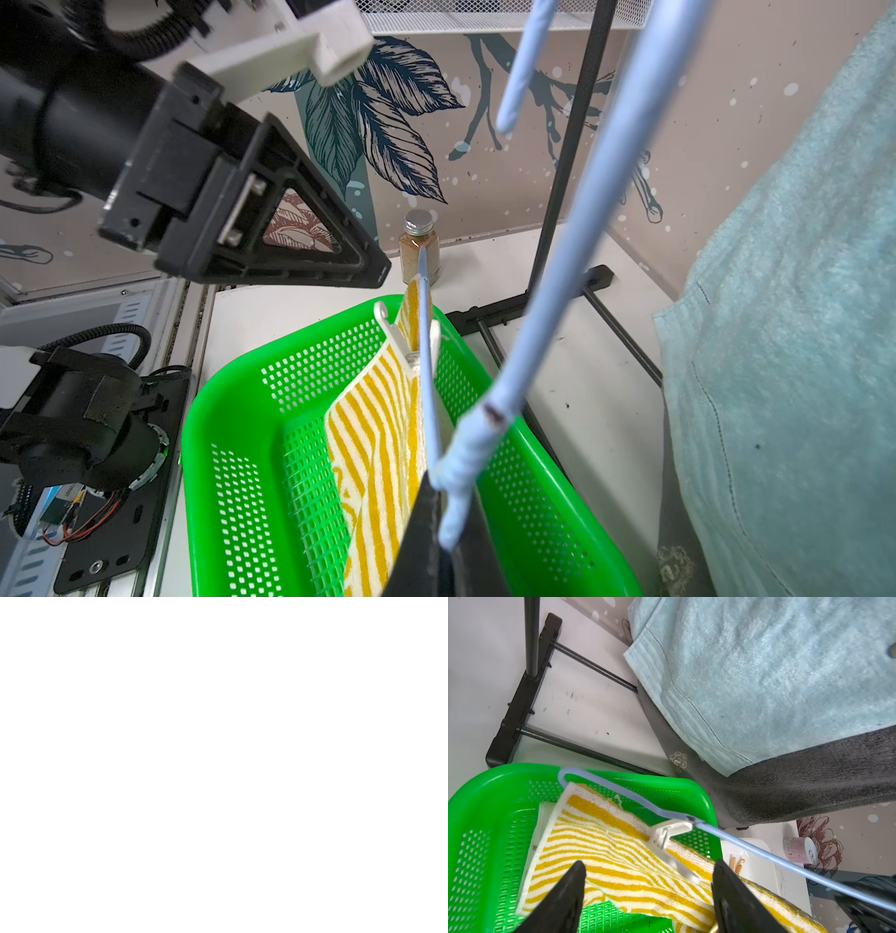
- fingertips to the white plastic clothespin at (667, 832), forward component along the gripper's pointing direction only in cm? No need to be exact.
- approx. 4 cm
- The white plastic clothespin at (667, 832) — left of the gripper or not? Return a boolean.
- false
